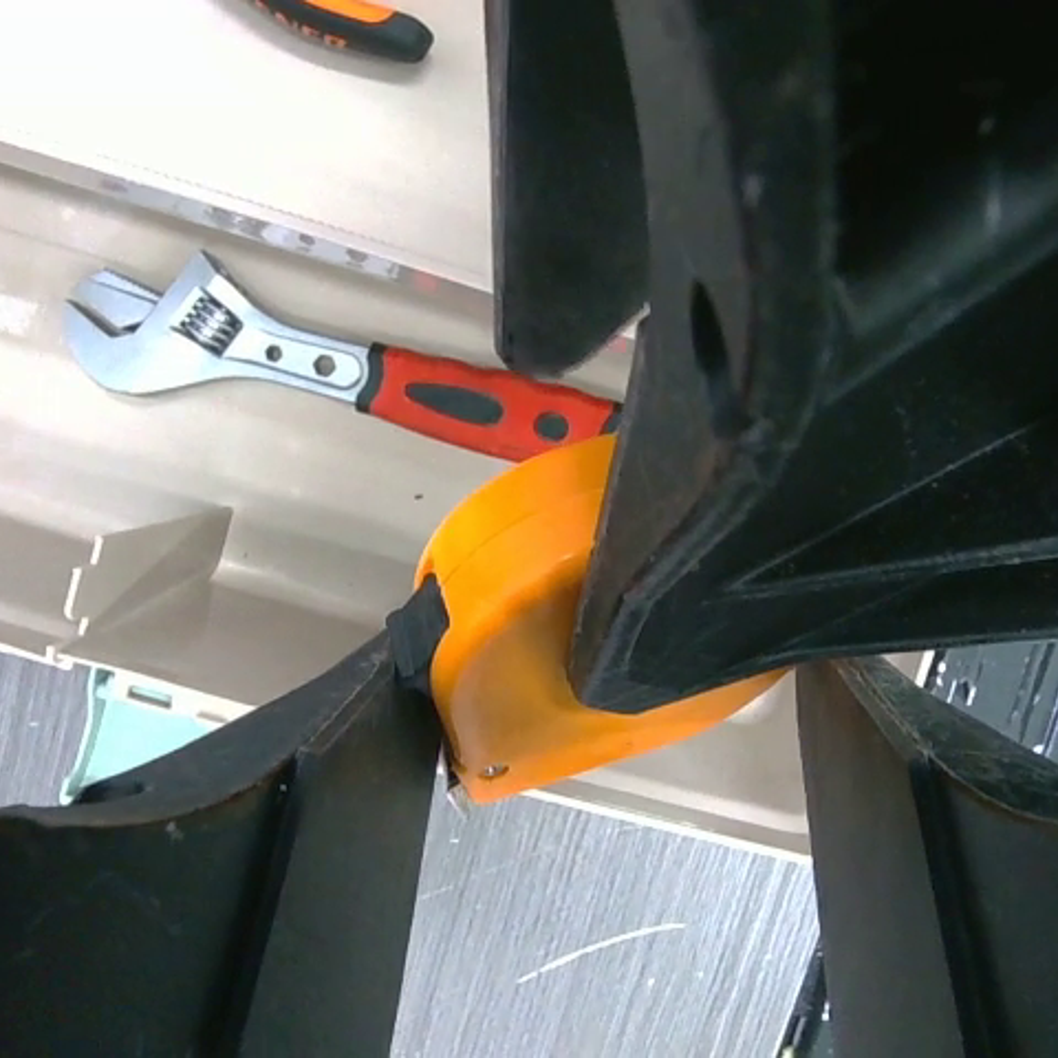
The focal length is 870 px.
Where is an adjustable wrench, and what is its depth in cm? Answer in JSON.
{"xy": [137, 340], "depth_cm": 34.1}
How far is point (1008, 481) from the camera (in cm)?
7.2
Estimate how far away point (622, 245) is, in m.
0.122
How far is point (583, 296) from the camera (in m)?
0.128
